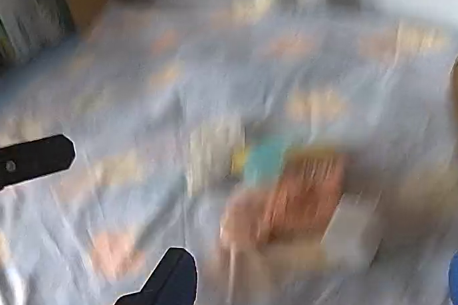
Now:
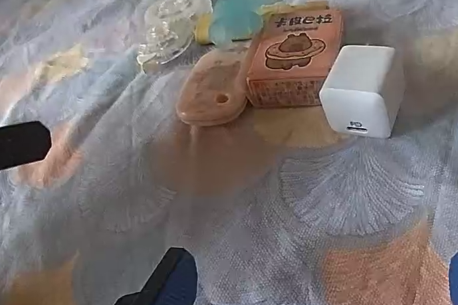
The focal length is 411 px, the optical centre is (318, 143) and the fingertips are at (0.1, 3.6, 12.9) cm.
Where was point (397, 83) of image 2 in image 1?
[379, 226]
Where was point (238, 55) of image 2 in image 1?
[266, 195]
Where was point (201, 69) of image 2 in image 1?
[239, 202]
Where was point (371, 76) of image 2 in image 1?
[360, 222]
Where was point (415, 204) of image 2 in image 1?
out of view
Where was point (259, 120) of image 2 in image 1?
[279, 252]
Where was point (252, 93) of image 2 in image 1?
[275, 228]
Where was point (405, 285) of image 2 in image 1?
out of view
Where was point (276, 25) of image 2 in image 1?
[295, 169]
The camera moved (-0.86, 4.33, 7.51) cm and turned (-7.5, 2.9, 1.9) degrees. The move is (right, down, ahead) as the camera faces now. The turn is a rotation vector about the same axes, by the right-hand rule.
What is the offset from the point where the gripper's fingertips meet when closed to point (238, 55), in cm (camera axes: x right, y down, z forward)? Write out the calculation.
Same point in image 1: (266, 195)
Lens distortion: small
With the camera's turn undone = (266, 195) rotated by (7.5, -2.9, -1.9) degrees = (246, 143)
Shift in y = 143 − 55 = 88 px
Pixels from centre = 143 − 143 = 0 px
Depth = (focal length × move down − pixels from centre × move ahead) ÷ shift = (411 × 4.33 − 0 × 7.51) ÷ 88 = (1779.63 − 0) ÷ 88 = 1779.63 ÷ 88 = 20.2 cm
Right of the camera ≈ -4.0 cm
Down from the camera ≈ -4.5 cm
Offset = (right, down, depth) − fingertips = (-4.0, -4.5, 20.2) − (0.1, 3.6, 12.9) = (-4.1, -8.1, 7.3) cm
Between the fingers? no
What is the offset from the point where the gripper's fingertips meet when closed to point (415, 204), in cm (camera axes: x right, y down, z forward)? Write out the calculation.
Same point in image 1: out of view, so can't triangulate
Depth by eye ≈ 14.7 cm
Right of the camera = (x − centre x) × depth ÷ focal length = (415 − 318) × 14.7 ÷ 411 = 3.5 cm
Down from the camera = (y − centre y) × depth ÷ focal length = (204 − 143) × 14.7 ÷ 411 = 2.2 cm
Offset = (right, down, depth) − fingertips = (3.5, 2.2, 14.7) − (0.1, 3.6, 12.9) = (3.4, -1.4, 1.8) cm
Between the fingers? no
